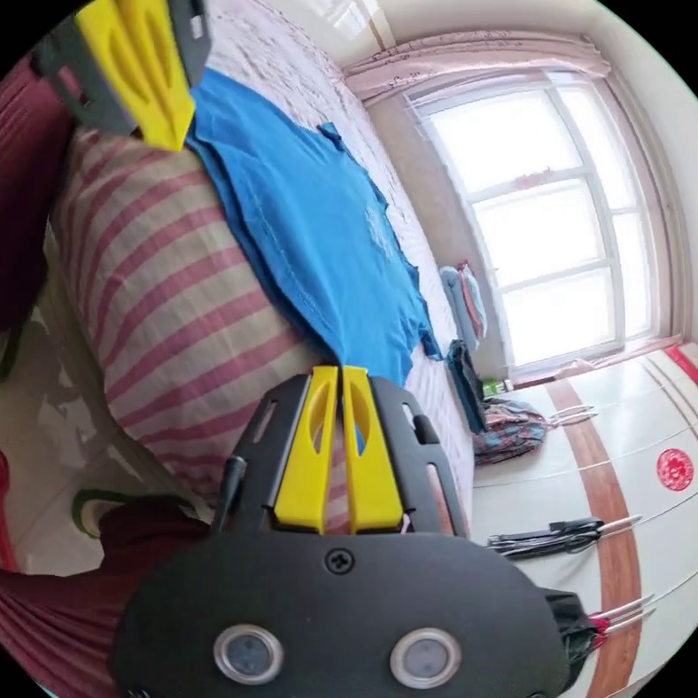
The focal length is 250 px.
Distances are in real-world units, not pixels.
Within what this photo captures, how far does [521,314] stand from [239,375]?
377.1 cm

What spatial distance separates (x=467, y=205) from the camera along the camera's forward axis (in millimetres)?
2558

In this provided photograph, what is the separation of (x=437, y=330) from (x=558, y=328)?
292.8 centimetres

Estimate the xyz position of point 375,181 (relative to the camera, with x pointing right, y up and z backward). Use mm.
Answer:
(137, 856, -1115)

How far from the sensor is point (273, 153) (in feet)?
1.062

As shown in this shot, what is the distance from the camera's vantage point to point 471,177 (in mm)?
2553

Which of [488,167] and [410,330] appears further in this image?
[488,167]

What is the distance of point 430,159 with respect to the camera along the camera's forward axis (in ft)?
7.785

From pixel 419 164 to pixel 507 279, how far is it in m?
1.842

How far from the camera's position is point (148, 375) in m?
0.233

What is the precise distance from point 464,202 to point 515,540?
340.0 cm

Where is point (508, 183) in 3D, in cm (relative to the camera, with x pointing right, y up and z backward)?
(202.4, 212.7, -240.8)

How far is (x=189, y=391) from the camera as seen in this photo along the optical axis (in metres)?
0.234

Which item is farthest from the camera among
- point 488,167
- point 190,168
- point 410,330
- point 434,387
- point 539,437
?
point 488,167

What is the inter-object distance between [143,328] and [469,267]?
3105mm

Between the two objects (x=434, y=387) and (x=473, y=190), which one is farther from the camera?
(x=473, y=190)

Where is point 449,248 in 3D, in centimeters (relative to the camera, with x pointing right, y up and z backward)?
(121.9, 123.2, -277.8)

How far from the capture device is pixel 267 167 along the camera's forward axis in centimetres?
28.4

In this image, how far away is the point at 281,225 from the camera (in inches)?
10.41

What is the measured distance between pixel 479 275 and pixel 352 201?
9.122 feet

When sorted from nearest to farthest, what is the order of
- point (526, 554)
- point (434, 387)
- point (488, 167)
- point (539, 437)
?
point (434, 387), point (526, 554), point (539, 437), point (488, 167)

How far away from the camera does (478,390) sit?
137.8 centimetres

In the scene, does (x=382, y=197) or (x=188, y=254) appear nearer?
(x=188, y=254)
